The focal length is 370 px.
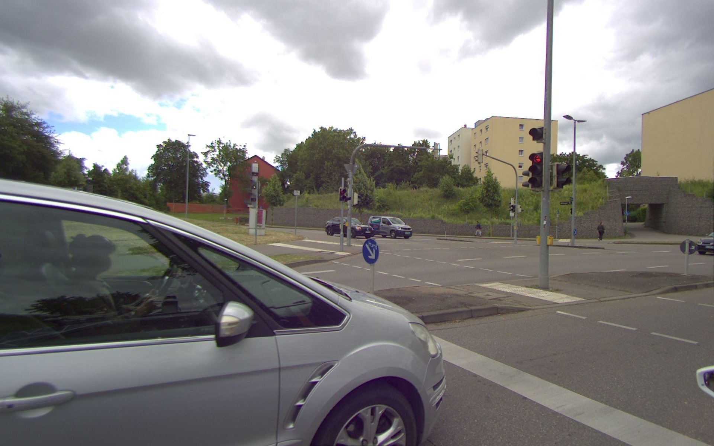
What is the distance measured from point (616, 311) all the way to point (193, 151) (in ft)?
272

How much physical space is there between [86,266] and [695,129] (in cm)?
7728

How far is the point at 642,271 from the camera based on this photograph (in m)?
10.8

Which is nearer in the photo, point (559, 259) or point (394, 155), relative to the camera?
point (559, 259)

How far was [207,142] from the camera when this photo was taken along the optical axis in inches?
3013

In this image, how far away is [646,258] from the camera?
51.0 feet

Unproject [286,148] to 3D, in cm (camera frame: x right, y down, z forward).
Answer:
(-1572, -1595, 7874)

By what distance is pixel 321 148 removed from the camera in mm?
71790

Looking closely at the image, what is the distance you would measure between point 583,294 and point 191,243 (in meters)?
8.49

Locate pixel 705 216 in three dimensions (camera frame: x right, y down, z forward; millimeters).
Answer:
(34030, -852, 36075)

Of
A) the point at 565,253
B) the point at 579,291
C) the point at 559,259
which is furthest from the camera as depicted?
the point at 565,253

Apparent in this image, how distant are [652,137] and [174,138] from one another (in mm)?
90675

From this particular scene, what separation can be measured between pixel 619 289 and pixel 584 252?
10.5 m

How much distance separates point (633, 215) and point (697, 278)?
57238 mm

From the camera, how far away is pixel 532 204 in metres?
43.7

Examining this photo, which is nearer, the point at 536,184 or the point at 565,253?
the point at 536,184

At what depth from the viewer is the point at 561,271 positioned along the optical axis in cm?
1074

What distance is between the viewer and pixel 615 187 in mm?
43233

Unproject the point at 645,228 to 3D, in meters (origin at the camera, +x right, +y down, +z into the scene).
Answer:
(32.71, 0.27, 41.91)

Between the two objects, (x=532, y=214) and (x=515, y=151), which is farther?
(x=515, y=151)

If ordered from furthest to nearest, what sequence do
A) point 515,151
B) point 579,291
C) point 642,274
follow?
point 515,151
point 642,274
point 579,291

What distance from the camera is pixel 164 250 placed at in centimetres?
147

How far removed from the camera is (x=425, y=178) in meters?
64.3
